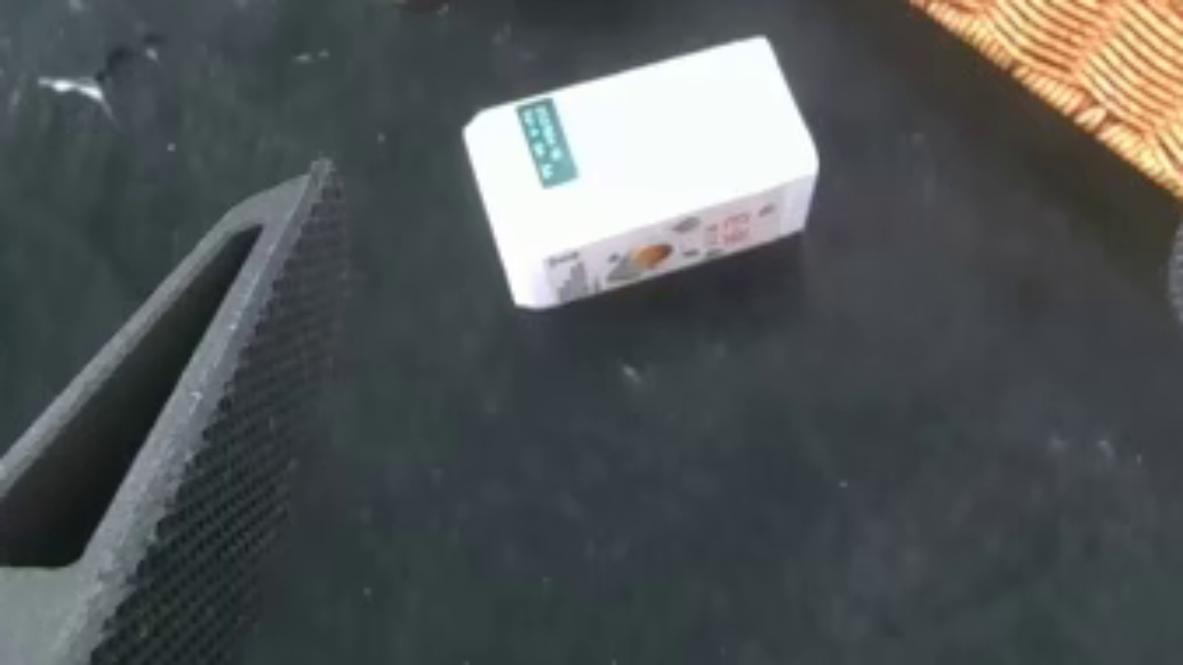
1. What distance is the small white box seen at (x=649, y=166) from the camera at (m)?
0.278 metres.
2. Before I go further, how long is the small white box seen at (x=649, y=166) (m)?
0.080 metres.
3. Could you tell me the width of the small white box seen at (x=649, y=166) (m)?
0.052 metres.
